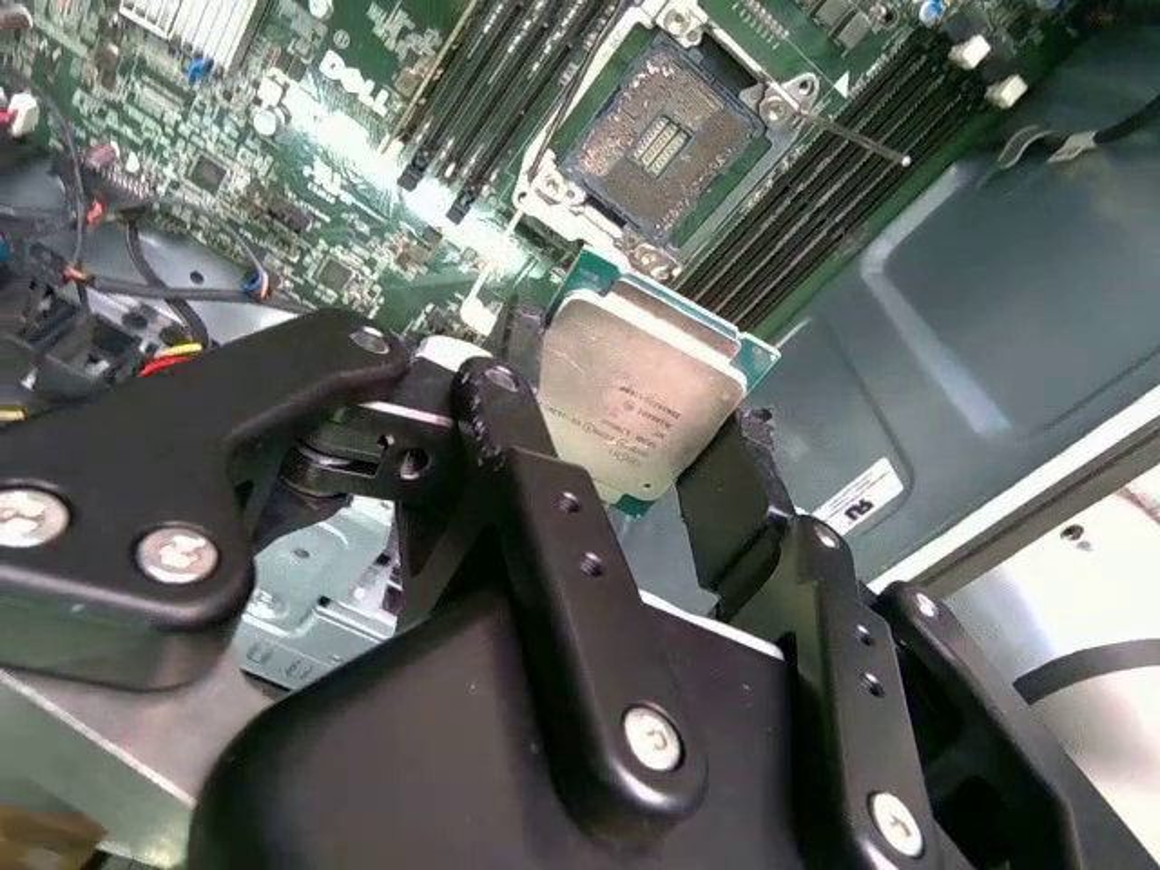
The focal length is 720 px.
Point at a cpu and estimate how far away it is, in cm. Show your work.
Pixel: (638, 408)
Opposite edges: (542, 339), (711, 438)
Size in the image = √((711 − 542)² + (438 − 339)²) = 196 px
Actual size ≈ 4.2 cm
Distance from the camera = focal length × actual size ÷ size in the image = 720 × 4.2 ÷ 196 = 15.4 cm
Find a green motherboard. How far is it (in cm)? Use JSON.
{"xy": [325, 202], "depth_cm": 28.0}
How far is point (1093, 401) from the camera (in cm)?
17.5
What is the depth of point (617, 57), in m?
0.25
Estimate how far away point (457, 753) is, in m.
0.06
